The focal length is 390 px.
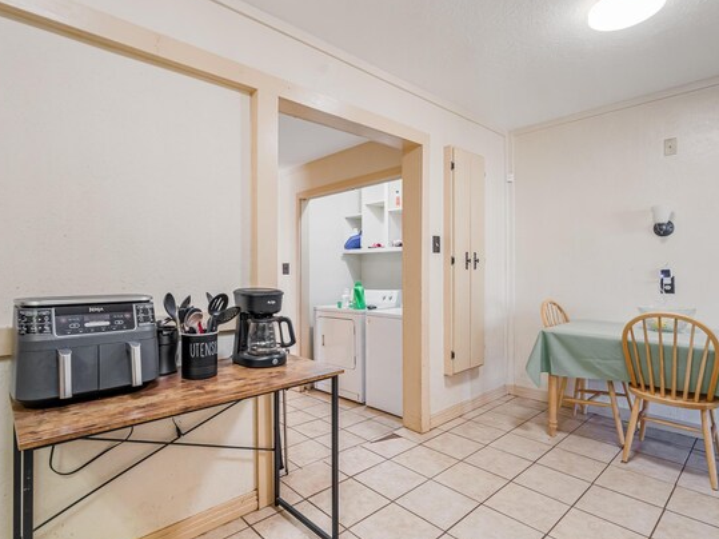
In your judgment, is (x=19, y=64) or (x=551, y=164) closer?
(x=19, y=64)

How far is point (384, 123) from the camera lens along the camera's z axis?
2528 mm

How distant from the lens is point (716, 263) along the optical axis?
2.76 metres

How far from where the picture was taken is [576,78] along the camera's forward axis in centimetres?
273

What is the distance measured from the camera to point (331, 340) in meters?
3.73

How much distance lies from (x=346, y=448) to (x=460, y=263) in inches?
62.2

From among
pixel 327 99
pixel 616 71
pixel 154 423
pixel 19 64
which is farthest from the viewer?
pixel 616 71

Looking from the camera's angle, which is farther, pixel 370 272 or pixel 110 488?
pixel 370 272

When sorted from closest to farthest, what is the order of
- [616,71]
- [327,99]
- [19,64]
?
[19,64], [327,99], [616,71]

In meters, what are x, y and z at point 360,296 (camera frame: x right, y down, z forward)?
(0.01, 0.26, 3.70)

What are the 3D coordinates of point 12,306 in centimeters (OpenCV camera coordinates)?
(-119, 13, 130)

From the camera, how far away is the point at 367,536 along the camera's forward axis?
5.69ft

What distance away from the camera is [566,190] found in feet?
11.3

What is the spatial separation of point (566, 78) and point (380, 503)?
9.51ft

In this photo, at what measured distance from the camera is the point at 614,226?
10.4 ft

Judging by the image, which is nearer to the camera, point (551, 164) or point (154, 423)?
point (154, 423)

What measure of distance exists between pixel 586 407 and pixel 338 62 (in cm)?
322

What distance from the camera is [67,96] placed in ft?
4.62

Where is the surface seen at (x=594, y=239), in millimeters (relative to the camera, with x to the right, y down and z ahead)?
(1912, -246, 3288)

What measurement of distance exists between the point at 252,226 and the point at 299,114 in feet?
2.44

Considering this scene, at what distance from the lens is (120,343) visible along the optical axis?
1.21 m

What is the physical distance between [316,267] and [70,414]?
325 cm

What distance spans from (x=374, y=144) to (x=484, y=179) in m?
1.01
